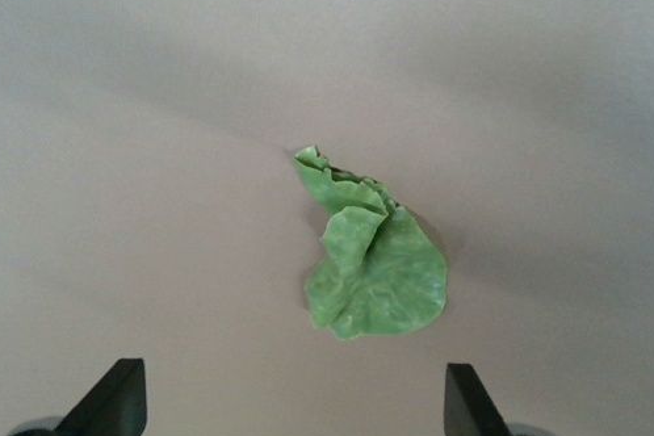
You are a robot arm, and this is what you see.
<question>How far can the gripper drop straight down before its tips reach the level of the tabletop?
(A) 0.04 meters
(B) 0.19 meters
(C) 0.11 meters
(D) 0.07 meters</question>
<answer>B</answer>
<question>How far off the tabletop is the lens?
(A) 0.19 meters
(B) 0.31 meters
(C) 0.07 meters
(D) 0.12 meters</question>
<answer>B</answer>
